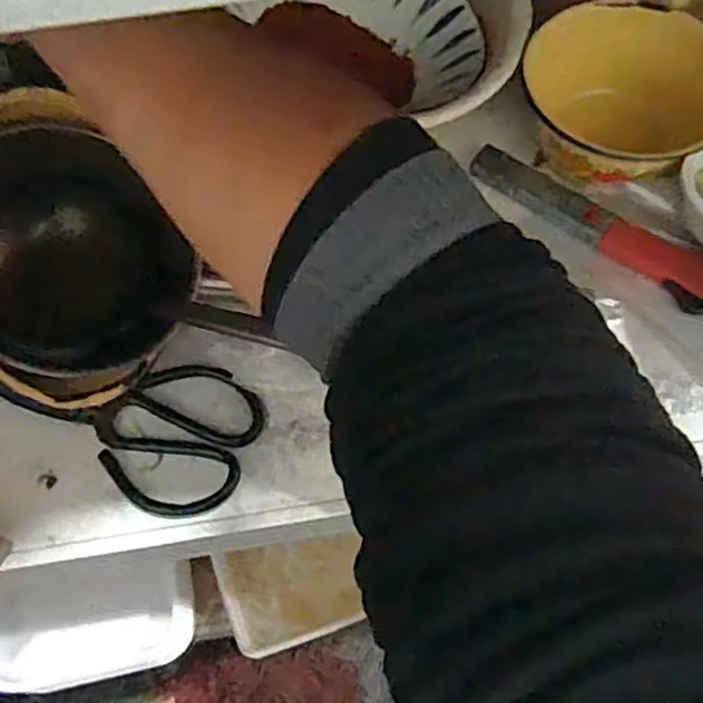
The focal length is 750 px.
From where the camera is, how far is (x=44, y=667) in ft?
2.553

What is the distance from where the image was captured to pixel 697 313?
505 mm

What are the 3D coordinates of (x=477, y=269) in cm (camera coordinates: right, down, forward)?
(4.2, -2.7, 24.9)

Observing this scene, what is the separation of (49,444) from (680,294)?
44.2 cm

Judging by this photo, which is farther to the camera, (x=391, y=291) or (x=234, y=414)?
(x=234, y=414)

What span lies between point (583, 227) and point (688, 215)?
71mm

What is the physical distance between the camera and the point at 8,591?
791mm

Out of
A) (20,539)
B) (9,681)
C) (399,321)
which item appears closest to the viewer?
(399,321)

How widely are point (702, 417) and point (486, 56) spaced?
0.995ft

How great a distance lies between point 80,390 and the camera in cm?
47.1

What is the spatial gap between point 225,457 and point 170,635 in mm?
412

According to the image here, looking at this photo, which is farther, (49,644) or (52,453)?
(49,644)

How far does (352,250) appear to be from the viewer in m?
0.260

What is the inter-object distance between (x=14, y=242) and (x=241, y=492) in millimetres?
214

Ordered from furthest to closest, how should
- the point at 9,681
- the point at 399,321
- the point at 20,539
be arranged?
the point at 9,681 > the point at 20,539 > the point at 399,321

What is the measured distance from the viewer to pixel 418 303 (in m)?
0.252

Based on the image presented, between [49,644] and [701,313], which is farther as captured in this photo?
[49,644]

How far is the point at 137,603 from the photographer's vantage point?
32.19 inches

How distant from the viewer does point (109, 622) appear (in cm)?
80.4

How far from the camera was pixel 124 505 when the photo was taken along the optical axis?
0.484 m

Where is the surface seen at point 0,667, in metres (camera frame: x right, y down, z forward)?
(-0.358, 0.324, 0.775)

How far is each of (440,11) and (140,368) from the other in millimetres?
367

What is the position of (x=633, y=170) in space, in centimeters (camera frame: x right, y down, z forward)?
(19.7, -12.6, 51.6)
